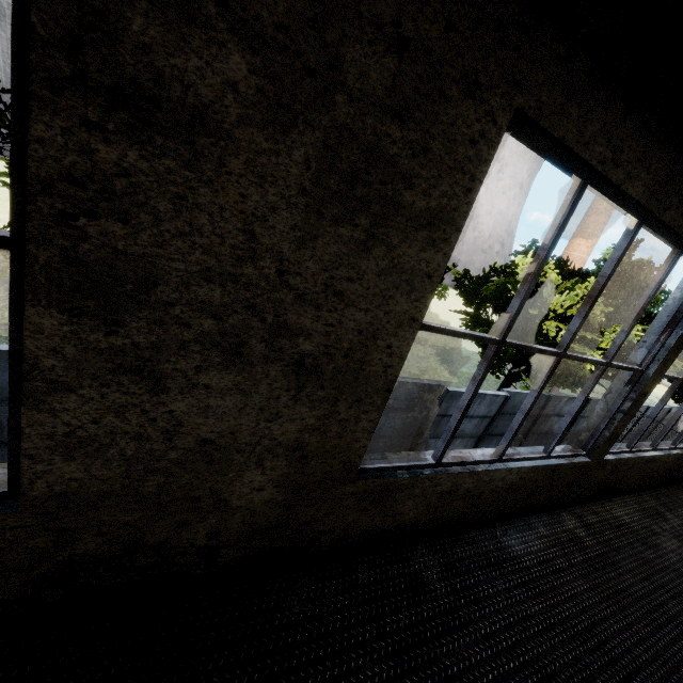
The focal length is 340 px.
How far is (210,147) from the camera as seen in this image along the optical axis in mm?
1363

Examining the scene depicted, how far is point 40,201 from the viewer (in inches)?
48.4

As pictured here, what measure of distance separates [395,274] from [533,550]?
3937mm

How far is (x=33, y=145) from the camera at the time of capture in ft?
3.81

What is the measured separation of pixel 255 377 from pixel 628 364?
4.77 meters

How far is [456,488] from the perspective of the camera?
11.1 feet

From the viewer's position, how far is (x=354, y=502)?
2805mm

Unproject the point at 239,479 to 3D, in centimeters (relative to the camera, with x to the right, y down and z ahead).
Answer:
(-65, 89, 219)

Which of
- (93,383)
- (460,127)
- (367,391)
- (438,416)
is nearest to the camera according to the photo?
(93,383)

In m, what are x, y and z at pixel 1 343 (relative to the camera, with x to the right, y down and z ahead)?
(-11.10, 0.05, 11.15)

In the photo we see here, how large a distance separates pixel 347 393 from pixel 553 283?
13477 millimetres

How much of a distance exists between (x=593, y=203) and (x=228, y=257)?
81405mm

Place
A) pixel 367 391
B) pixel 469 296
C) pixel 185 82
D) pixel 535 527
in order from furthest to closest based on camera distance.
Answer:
pixel 469 296 → pixel 535 527 → pixel 367 391 → pixel 185 82

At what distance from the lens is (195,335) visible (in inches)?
65.7

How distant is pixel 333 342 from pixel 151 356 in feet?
3.11

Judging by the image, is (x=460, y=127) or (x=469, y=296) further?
(x=469, y=296)

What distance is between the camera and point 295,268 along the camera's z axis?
1725mm

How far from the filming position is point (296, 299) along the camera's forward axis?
5.91ft

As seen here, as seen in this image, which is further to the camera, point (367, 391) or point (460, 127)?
point (367, 391)

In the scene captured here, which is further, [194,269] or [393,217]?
[393,217]

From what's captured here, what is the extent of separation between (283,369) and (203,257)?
29.4 inches

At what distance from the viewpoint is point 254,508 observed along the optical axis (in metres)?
2.36

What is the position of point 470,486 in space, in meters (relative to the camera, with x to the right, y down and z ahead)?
(1.31, 1.48, 3.49)
